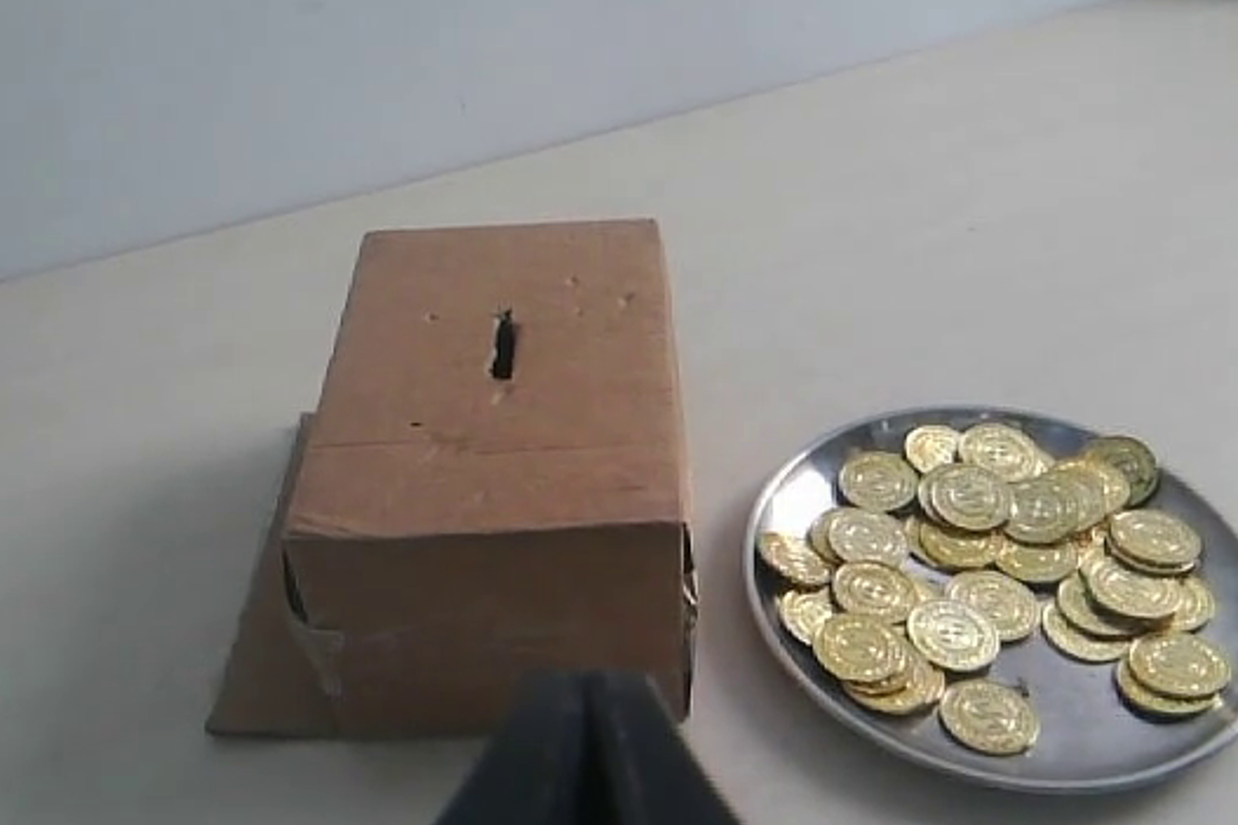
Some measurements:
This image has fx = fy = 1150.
[request] check: width of the box < 30 cm? Write 1 for yes and 0 for no.
[reply] 1
[request] I need the length of the box.
[reply] 21.4 cm
[request] Please tell me the depth of the box as seen from the camera.
[reply] 37.5 cm
